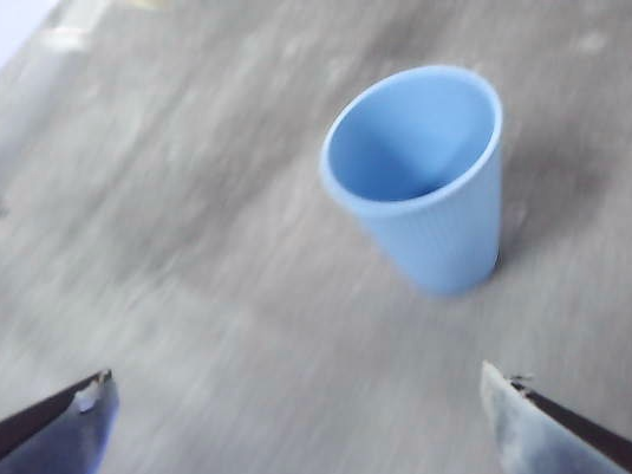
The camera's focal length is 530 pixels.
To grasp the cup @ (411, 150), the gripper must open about 3 in.
